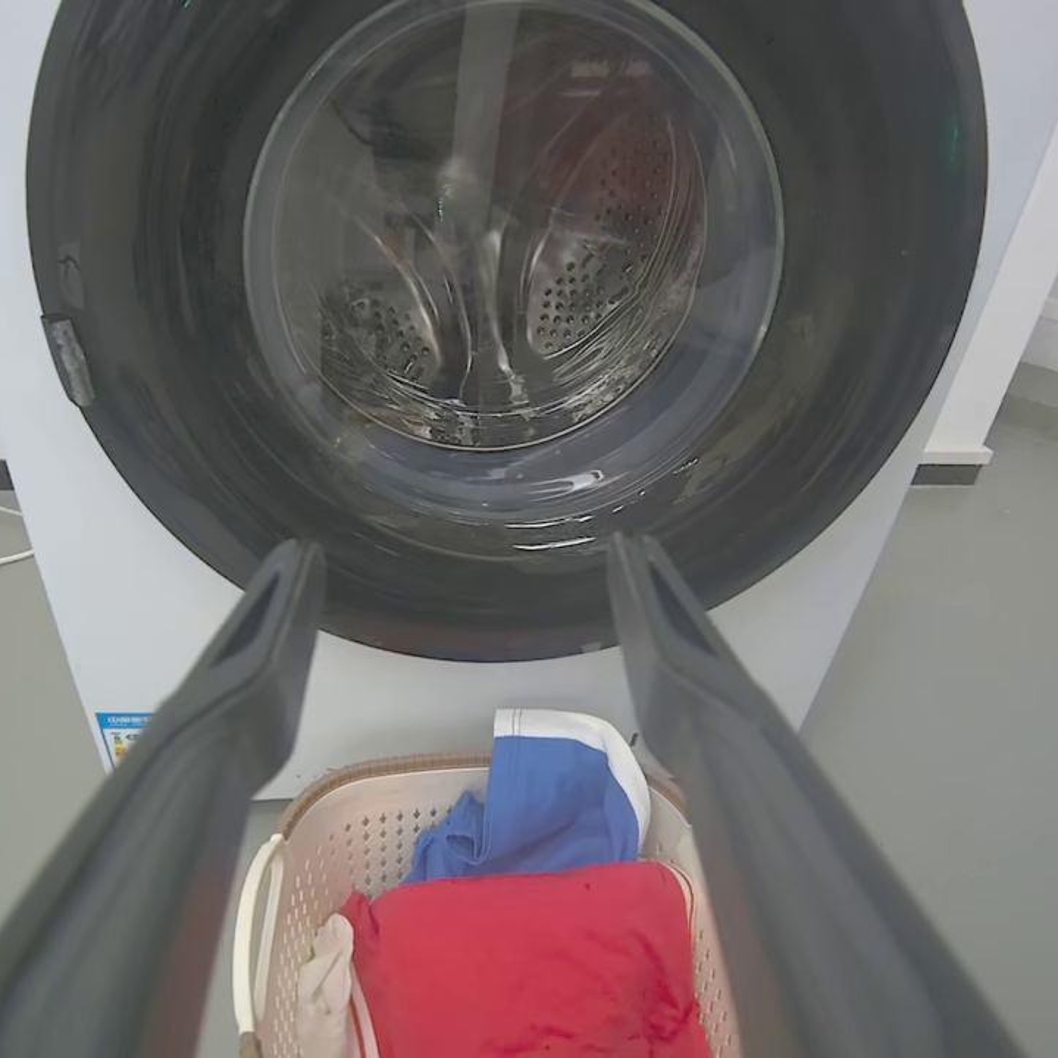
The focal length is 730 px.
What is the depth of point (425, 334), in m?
0.474
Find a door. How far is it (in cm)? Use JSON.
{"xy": [153, 221], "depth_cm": 36.1}
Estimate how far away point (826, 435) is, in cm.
44.0
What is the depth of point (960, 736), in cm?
79.7
